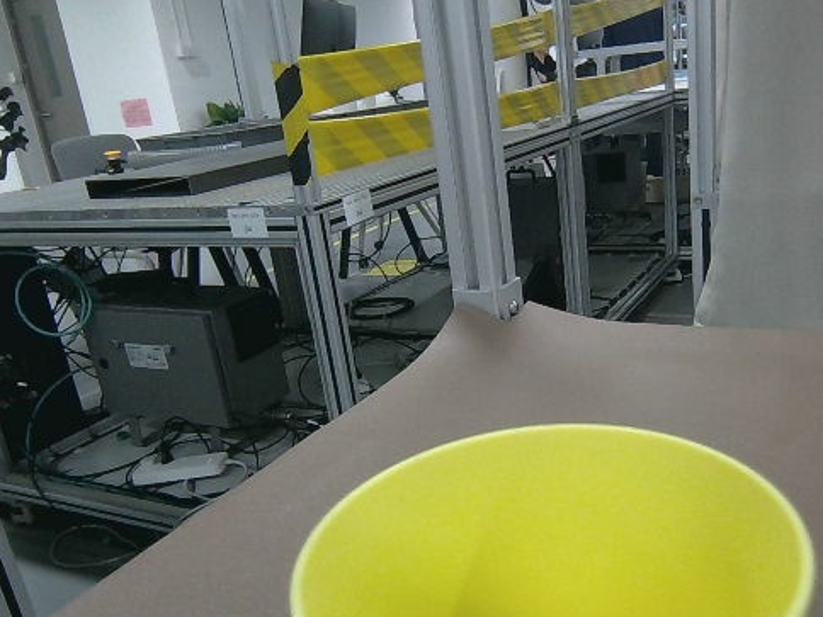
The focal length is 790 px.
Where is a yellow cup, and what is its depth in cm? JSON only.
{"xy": [536, 585], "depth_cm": 16.3}
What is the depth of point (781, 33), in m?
0.923
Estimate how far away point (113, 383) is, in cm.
207.4
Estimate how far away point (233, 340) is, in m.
1.918
